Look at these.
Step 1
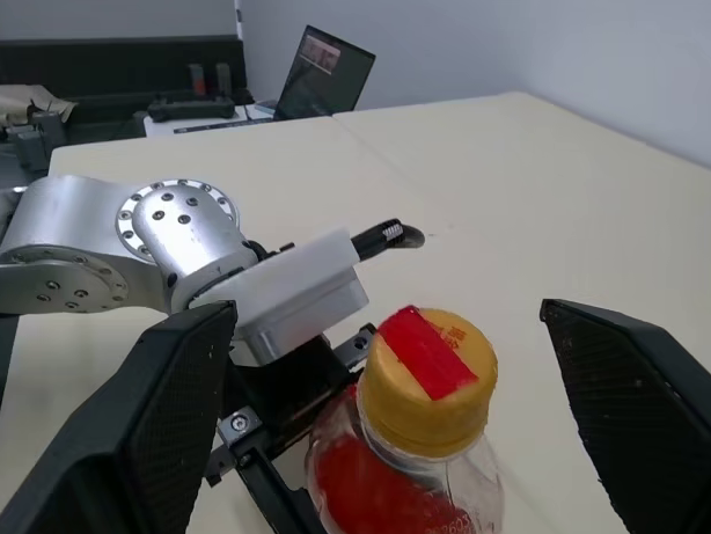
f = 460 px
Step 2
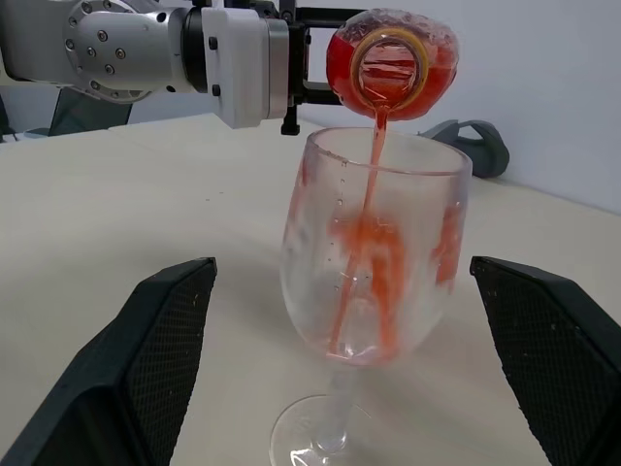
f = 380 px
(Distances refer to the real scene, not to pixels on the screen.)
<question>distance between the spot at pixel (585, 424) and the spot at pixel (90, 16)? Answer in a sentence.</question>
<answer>From the spot at pixel (585, 424) to the spot at pixel (90, 16) it is 27.2 cm.</answer>
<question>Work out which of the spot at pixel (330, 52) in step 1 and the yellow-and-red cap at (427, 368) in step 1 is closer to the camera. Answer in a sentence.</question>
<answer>Measured from the camera, the closer of the spot at pixel (330, 52) in step 1 and the yellow-and-red cap at (427, 368) in step 1 is the yellow-and-red cap at (427, 368) in step 1.</answer>
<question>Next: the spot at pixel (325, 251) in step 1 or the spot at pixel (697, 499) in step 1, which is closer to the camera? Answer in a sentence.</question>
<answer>Comparing how far the spot at pixel (325, 251) in step 1 and the spot at pixel (697, 499) in step 1 are from the camera, the nearer is the spot at pixel (697, 499) in step 1.</answer>
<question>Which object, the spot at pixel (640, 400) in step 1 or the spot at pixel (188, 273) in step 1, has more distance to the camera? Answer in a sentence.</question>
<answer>Comparing how far the spot at pixel (640, 400) in step 1 and the spot at pixel (188, 273) in step 1 are from the camera, the farther is the spot at pixel (188, 273) in step 1.</answer>
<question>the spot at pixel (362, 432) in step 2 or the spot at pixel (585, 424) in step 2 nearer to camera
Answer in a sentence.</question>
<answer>Looking at the spot at pixel (362, 432) in step 2 and the spot at pixel (585, 424) in step 2, the camera sits closer to the spot at pixel (585, 424) in step 2.</answer>
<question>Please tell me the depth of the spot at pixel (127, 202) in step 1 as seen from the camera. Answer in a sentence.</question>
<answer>The range from the camera to the spot at pixel (127, 202) in step 1 is 20.8 cm.</answer>
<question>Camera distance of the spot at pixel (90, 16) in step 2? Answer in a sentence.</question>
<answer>By my estimate, the spot at pixel (90, 16) in step 2 is 21.3 cm from the camera.</answer>
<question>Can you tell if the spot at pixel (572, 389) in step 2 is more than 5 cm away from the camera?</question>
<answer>Yes</answer>
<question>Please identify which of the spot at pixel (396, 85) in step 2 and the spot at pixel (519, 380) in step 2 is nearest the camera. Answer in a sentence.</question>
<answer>Of the spot at pixel (396, 85) in step 2 and the spot at pixel (519, 380) in step 2, the one in front from the camera's view is the spot at pixel (519, 380) in step 2.</answer>
